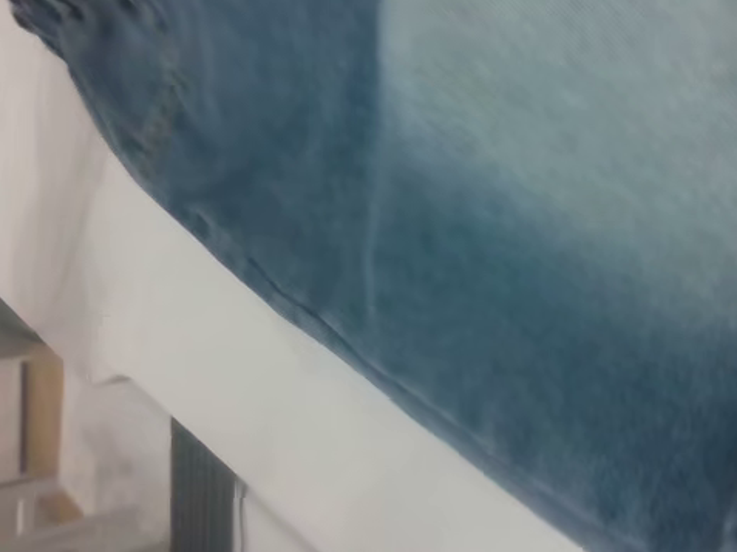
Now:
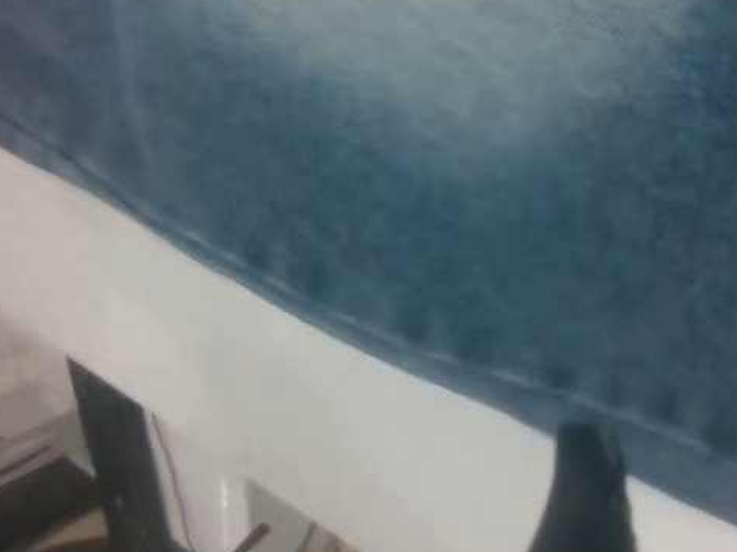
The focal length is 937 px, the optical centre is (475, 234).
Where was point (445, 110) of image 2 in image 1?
[685, 284]
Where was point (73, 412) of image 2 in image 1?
[163, 544]
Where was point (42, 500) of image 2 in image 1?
out of view
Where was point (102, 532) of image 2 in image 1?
out of view
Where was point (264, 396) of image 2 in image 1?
[436, 536]
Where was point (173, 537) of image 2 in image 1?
out of view
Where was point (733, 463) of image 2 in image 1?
out of view
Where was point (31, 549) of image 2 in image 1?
out of view
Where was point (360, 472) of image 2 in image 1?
out of view
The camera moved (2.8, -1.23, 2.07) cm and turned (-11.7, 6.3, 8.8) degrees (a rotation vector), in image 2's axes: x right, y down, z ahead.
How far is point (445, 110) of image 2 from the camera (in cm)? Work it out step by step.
Same point in image 1: (685, 284)
Lens distortion: small
Without the rotation = (685, 284) rotated by (11.7, -6.3, -8.8) degrees = (571, 68)
Disparity in x = 571 − 445 = 126 px
Pixels from centre = 571 − 475 = 96 px
Depth = (focal length × move right − pixels from centre × move ahead) / disparity = (937 × 2.8 − 96 × 2.07) / 126 = (2623.6 − 198.72) / 126 = 2424.88 / 126 = 19.2 cm
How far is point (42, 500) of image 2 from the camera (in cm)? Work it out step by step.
Same point in image 1: out of view, so can't triangulate
Depth by eye ≈ 131.3 cm
